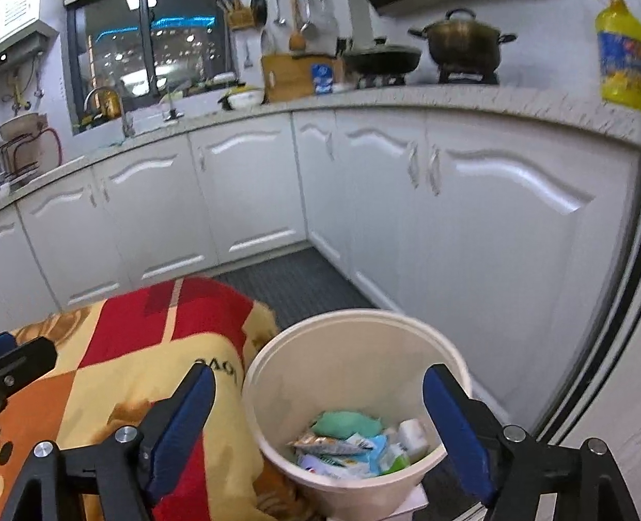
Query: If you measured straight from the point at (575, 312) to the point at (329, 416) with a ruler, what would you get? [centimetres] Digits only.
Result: 44.2
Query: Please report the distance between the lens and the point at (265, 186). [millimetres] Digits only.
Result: 1434
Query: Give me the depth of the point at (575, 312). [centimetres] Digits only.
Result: 37.3
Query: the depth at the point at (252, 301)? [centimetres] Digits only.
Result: 55.9
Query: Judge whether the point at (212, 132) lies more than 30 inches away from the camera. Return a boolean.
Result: true
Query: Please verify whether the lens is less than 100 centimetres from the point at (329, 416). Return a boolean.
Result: true
